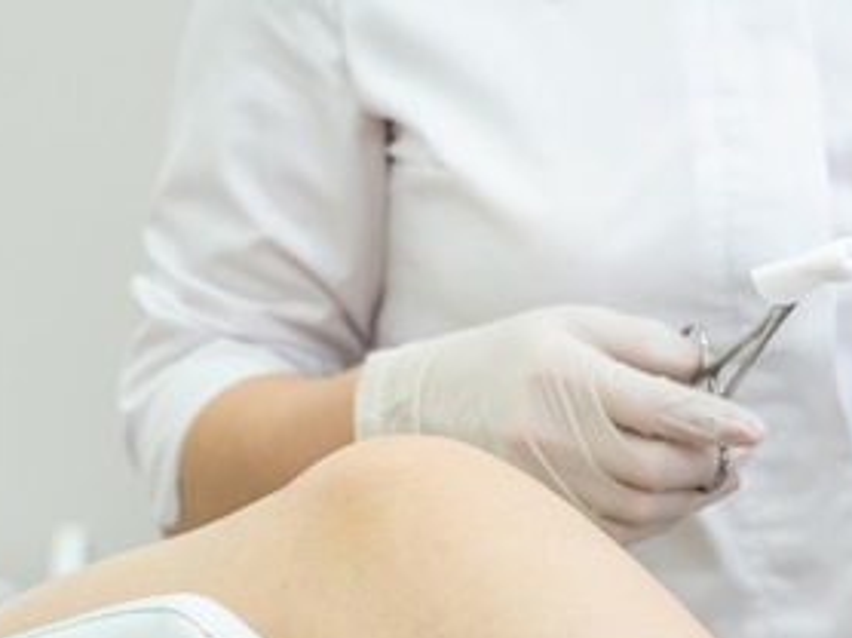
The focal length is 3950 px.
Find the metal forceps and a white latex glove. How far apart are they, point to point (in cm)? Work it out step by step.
Metal forceps: at (737, 354), depth ≈ 201.5 cm
White latex glove: at (571, 409), depth ≈ 200.6 cm
Difference across the image ≈ 8.9 cm
Depth difference = 201.5 - 200.6 = 0.9 cm
Total distance = √(difference across the image² + depth difference²) = √(8.9² + 0.9²) = 8.9 cm
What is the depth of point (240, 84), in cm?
221.1
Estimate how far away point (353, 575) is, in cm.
175.9
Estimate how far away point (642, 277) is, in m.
2.148
